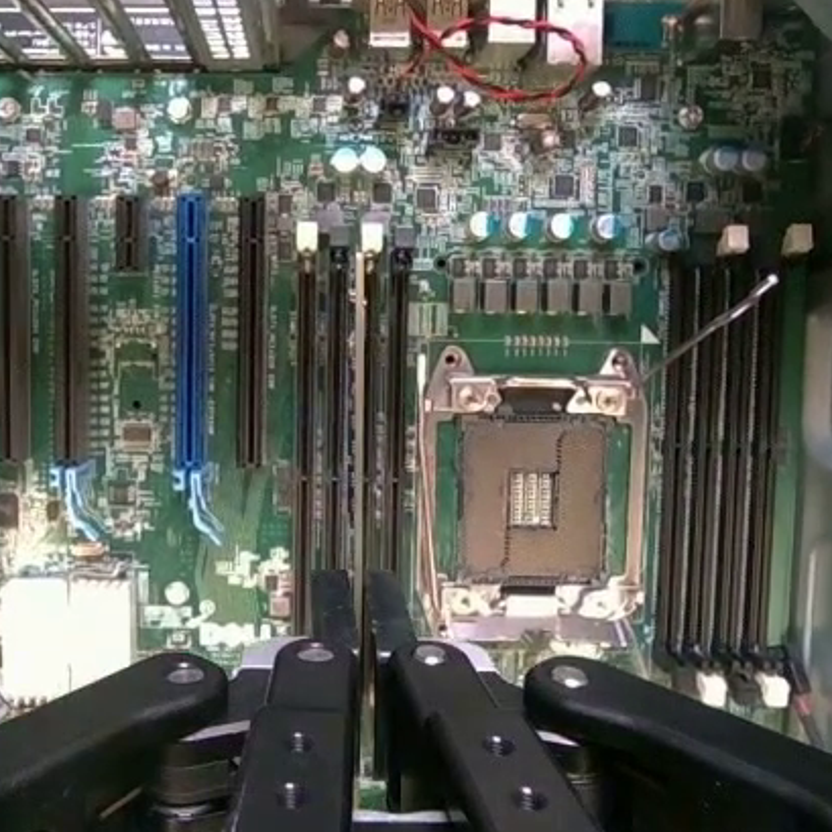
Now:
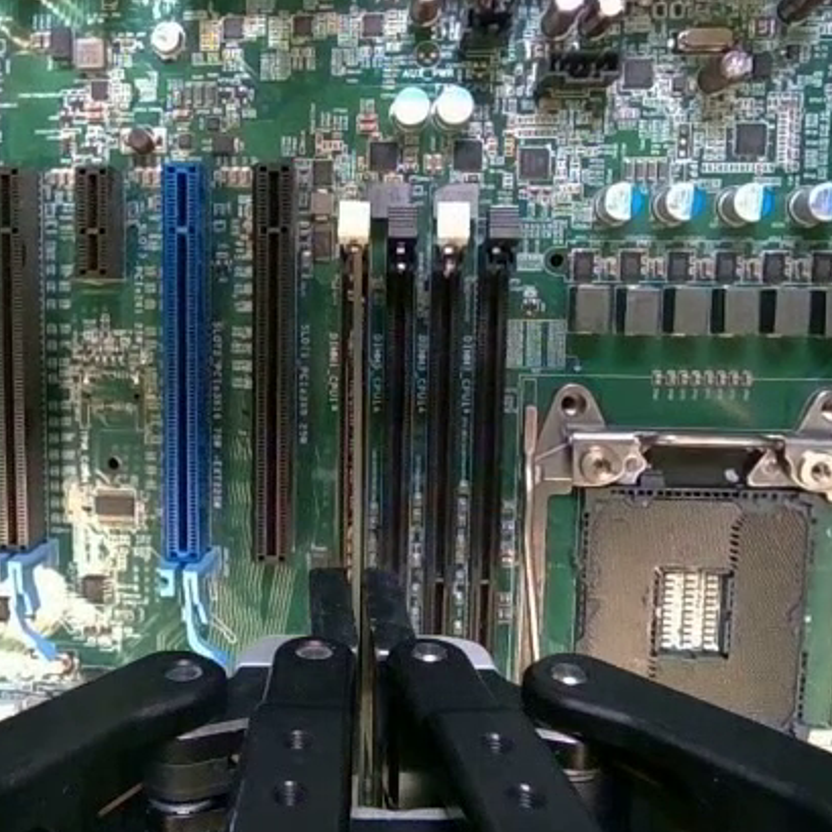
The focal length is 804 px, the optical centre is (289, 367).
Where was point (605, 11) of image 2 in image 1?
[468, 102]
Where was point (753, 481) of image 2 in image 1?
[570, 409]
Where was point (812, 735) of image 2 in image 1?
[611, 580]
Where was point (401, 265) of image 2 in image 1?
[338, 265]
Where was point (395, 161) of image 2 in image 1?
[334, 196]
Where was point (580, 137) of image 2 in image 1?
[456, 182]
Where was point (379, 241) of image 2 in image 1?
[323, 248]
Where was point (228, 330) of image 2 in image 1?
[220, 309]
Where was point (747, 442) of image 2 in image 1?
[565, 384]
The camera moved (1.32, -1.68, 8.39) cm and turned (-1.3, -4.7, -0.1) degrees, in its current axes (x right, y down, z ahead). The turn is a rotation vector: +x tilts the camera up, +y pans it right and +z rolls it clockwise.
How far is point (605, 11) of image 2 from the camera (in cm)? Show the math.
Match in image 1: (468, 102)
Lens distortion: small
Without the rotation = (468, 102) rotated by (1.3, 4.7, 0.1) degrees = (541, 76)
Shift in y = 76 - 11 = 65 px
Pixels from centre = 76 - 367 = -291 px
Depth = (focal length * move down - pixels from centre * move ahead) / shift = (804 * (-1.68) - (-291) * 8.39) / 65 = (-1350.72 - (-2441.49)) / 65 = 1090.77 / 65 = 16.8 cm
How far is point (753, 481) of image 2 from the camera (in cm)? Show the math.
Match in image 1: (570, 409)
Lens distortion: small
Without the rotation = (570, 409) rotated by (1.3, 4.7, 0.1) degrees = (646, 392)
Shift in x = 646 - 753 = -107 px
Pixels from centre = 646 - 289 = 357 px
Depth = (focal length * move right - pixels from centre * move ahead) / shift = (804 * 1.32 - 357 * 8.39) / (-107) = (1061.28 - 2995.23) / (-107) = -1933.95 / (-107) = 18.1 cm
